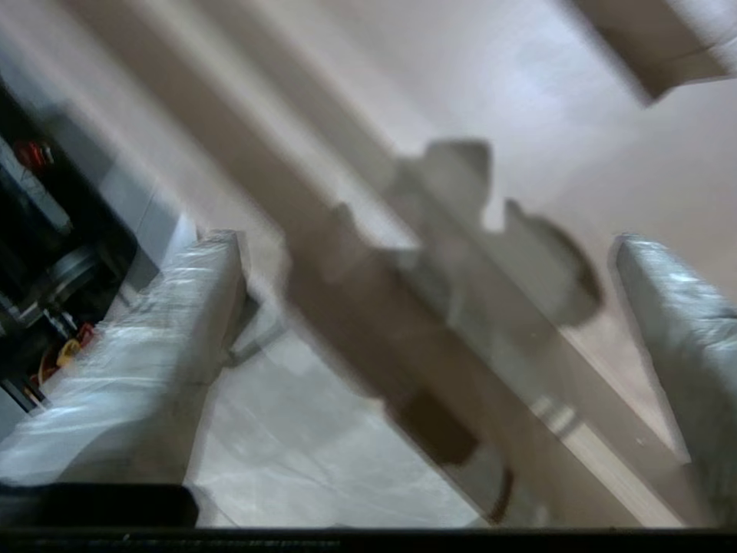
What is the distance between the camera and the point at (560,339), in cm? Its depth is about 37 cm.
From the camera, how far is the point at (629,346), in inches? Looks like 14 in.
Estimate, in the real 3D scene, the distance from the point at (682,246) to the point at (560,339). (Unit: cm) I get 11 cm.
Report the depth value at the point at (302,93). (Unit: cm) Roughly 37 cm.
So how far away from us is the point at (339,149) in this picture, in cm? Its depth is about 35 cm.
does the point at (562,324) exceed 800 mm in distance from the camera nope
